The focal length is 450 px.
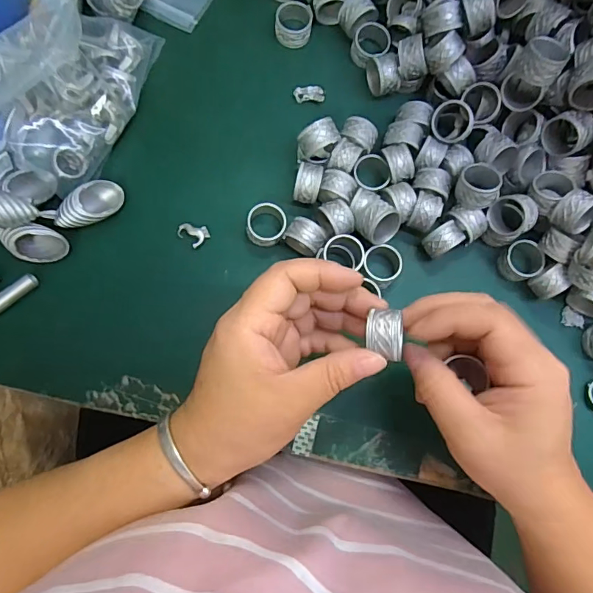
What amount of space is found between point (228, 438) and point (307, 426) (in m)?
0.10

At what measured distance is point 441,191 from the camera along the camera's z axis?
0.32 m

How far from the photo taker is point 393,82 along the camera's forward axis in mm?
331

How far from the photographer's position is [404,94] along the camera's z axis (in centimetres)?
34.7

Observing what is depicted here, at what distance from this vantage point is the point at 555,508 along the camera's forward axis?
223 millimetres

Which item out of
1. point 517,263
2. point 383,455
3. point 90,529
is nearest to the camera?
point 90,529

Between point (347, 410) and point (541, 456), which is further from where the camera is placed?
point (347, 410)

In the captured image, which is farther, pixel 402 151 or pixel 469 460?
pixel 402 151

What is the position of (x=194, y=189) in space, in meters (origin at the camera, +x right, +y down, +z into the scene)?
(-0.075, -0.079, 0.331)

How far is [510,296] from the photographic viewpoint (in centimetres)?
33.0

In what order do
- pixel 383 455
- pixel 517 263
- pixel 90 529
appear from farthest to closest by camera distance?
pixel 517 263 → pixel 383 455 → pixel 90 529

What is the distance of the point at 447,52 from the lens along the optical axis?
308mm

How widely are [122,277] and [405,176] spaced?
0.699ft

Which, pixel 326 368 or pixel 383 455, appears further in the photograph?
pixel 383 455

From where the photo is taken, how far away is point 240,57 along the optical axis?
34.8 cm

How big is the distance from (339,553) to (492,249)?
23.4 cm

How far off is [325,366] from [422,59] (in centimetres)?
23.3

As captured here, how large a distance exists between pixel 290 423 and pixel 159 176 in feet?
0.69

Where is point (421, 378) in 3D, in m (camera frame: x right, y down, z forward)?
(0.067, 0.044, 0.240)

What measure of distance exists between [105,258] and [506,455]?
10.92 inches

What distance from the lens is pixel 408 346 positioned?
10.02 inches

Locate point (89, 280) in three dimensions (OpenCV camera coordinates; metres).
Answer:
(-0.146, -0.011, 0.316)

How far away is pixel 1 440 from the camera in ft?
1.34
